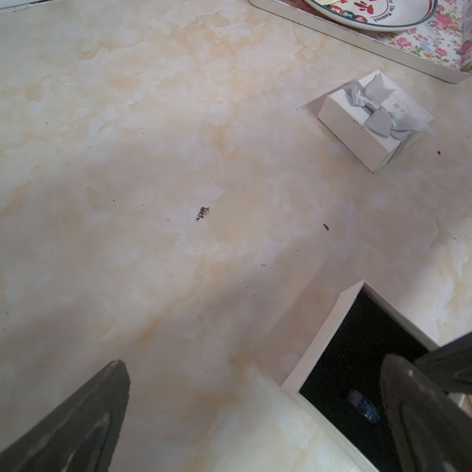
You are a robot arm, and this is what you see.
<question>Gripper shoves the grey satin bow @ (387, 123) sideways, camera view: which way does it go, left or right?</question>
<answer>Right.</answer>
<question>If the grey satin bow @ (387, 123) slid straight toward the gripper, which way would it move across this image, left or right?</question>
<answer>Left.</answer>
